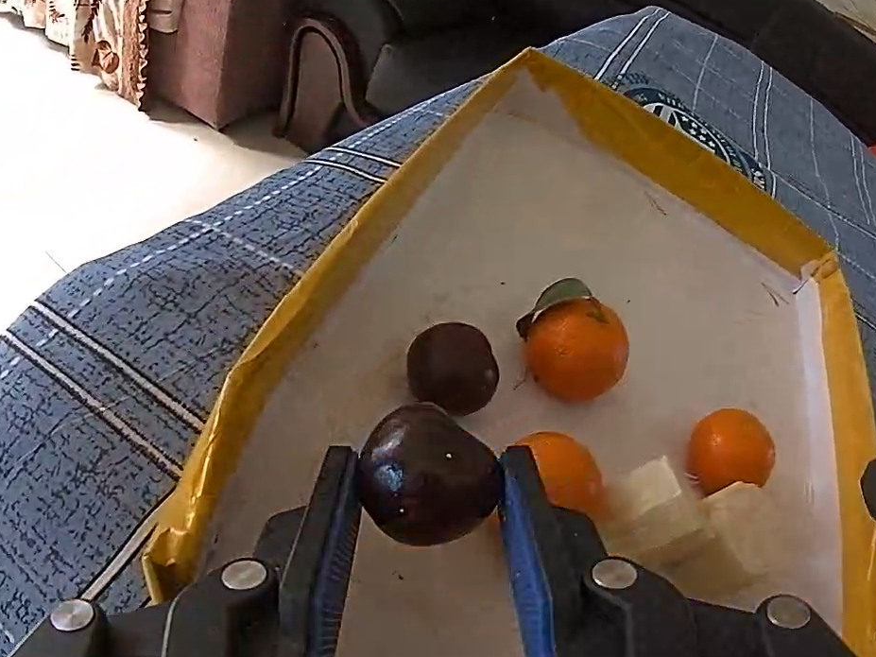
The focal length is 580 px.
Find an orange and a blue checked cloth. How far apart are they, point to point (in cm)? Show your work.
Orange: pixel (577, 342), depth ≈ 18.5 cm
Blue checked cloth: pixel (63, 436), depth ≈ 13.5 cm
Gap in the image plane ≈ 15.1 cm
Depth gap = 18.5 - 13.5 = 5.0 cm
Distance = √(gap in the image plane² + depth gap²) = √(15.1² + 5.0²) = 15.9 cm
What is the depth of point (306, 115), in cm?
139.2
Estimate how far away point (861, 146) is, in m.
0.575
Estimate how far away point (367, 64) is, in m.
1.213
